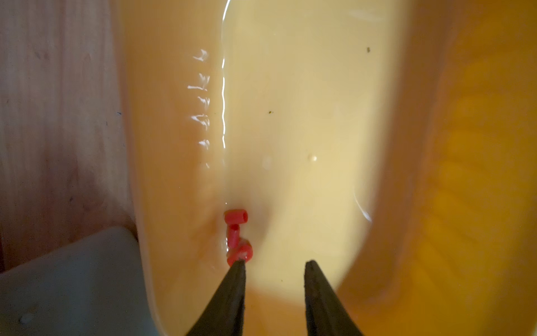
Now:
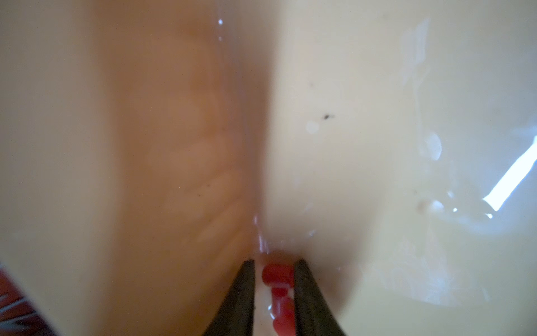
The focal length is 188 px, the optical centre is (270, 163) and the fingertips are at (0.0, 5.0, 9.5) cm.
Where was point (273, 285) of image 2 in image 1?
[229, 222]
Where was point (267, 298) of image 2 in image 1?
[225, 233]
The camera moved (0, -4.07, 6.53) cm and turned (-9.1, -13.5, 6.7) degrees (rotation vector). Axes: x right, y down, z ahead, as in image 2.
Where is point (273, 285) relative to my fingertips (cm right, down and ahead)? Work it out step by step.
Same point in image 1: (229, 222)
Lens distortion: small
Without the rotation = (229, 222) rotated by (9.1, 13.5, -6.7) degrees = (280, 191)
Parallax in y = 191 - 285 = -94 px
Pixels from centre = 191 - 163 = 28 px
Depth = (focal length · move down - pixels from centre · move ahead) / parallax = (188 · (-4.07) - 28 · 6.53) / (-94) = (-765.16 - 182.84) / (-94) = -948 / (-94) = 10.1 cm
Right of the camera ≈ 0.1 cm
Down from the camera ≈ 6.1 cm
From the fingertips = (right, down, depth) - fingertips = (0.1, 6.1, 10.1) - (0.0, 5.0, 9.5) = (0.1, 1.1, 0.6) cm
Between the fingers? maybe
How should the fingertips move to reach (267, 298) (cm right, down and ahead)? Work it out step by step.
Same point in image 1: (225, 233)
Lens distortion: small
Without the rotation = (225, 233) rotated by (9.1, 13.5, -6.7) degrees = (277, 201)
Parallax in y = 201 - 298 = -97 px
Pixels from centre = 201 - 163 = 38 px
Depth = (focal length · move down - pixels from centre · move ahead) / parallax = (188 · (-4.07) - 38 · 6.53) / (-97) = (-765.16 - 248.14) / (-97) = -1013.3 / (-97) = 10.4 cm
Right of the camera ≈ -0.2 cm
Down from the camera ≈ 7.0 cm
From the fingertips = (right, down, depth) - fingertips = (-0.2, 7.0, 10.4) - (0.0, 5.0, 9.5) = (-0.2, 2.0, 0.9) cm
Between the fingers? no
